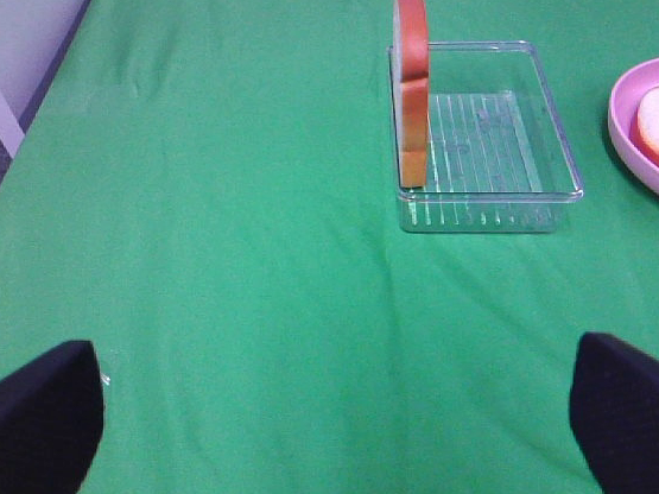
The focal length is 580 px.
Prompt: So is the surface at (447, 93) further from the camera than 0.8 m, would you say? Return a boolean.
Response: false

